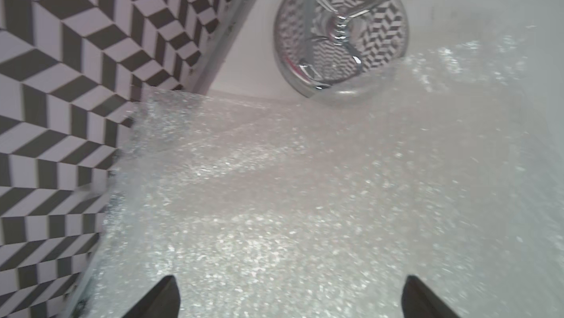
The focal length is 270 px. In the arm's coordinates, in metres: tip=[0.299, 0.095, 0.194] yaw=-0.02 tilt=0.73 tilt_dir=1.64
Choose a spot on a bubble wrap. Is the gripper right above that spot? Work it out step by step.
Bubble wrap: pixel (290, 206)
Spot straight below the gripper: (278, 226)
Offset right in the picture ~ 0.013 m
Offset up in the picture ~ 0.017 m
Picture right, in the arm's axes = (cos(yaw), sin(yaw)) = (cos(-0.02), sin(-0.02)) = (1.000, -0.020)
Picture up, in the arm's axes = (-sin(yaw), cos(yaw)) = (0.020, 1.000)
Move = offset right * picture right + offset up * picture up = 0.013 * (1.000, -0.020) + 0.017 * (0.020, 1.000) = (0.013, 0.017) m
Goal = tip + move = (0.299, 0.095) + (0.013, 0.017) = (0.312, 0.112) m
Distance to move = sqrt(0.013**2 + 0.017**2) = 0.021 m
Lined up (within 0.02 m)? 0.021 >= 0.02, so no
